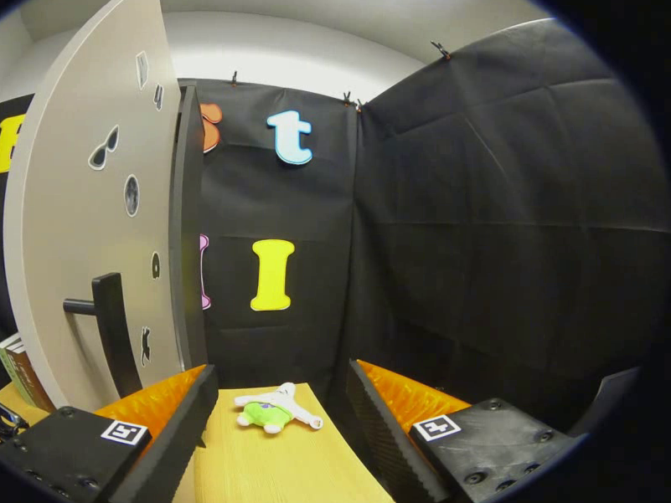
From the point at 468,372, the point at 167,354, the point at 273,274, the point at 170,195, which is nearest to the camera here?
the point at 167,354

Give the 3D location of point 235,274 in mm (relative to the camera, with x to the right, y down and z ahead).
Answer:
(-341, 94, 874)

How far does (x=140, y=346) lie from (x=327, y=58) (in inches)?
59.17

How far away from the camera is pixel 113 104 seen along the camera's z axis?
4.51 inches

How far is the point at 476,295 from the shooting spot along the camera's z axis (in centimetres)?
59.8

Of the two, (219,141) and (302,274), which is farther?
(302,274)

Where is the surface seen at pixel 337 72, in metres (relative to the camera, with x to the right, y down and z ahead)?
(0.069, -1.005, 1.061)

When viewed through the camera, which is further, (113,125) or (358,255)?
(358,255)

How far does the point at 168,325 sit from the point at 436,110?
89.5cm

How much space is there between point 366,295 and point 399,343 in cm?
25.8

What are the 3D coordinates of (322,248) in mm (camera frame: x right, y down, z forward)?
(-51, -15, 1038)

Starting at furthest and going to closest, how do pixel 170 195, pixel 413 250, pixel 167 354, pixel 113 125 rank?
pixel 413 250 → pixel 170 195 → pixel 167 354 → pixel 113 125

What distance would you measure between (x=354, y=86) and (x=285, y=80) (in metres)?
0.371

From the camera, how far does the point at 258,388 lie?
2.413 feet

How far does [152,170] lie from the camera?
0.242 meters

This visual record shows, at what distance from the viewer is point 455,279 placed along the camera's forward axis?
0.660 metres

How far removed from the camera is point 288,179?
941 mm

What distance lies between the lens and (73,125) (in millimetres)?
74

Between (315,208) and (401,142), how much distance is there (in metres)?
0.429

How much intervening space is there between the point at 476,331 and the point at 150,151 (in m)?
0.755

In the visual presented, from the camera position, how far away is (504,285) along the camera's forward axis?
0.527 m

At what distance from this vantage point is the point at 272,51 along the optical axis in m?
0.896

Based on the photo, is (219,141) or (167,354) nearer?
(167,354)
